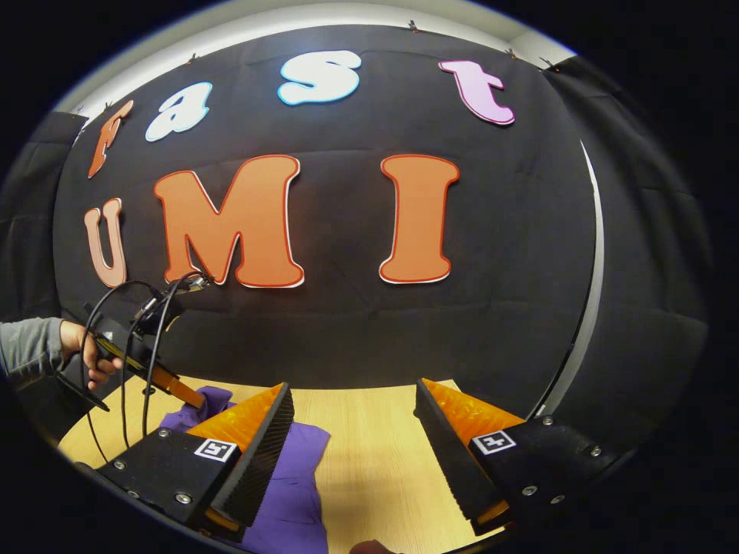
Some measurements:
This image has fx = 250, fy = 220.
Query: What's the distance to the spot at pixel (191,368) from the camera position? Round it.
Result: Maybe 57 centimeters.
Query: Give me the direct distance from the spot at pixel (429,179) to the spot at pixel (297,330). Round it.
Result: Estimated: 48 centimeters.
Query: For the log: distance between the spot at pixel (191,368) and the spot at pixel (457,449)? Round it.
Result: ~80 centimeters
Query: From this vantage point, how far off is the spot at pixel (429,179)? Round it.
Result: Approximately 46 centimeters.
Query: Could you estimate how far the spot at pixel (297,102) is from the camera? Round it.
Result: Roughly 38 centimeters from the viewpoint.
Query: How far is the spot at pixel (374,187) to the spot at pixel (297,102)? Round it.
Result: About 28 centimeters apart.
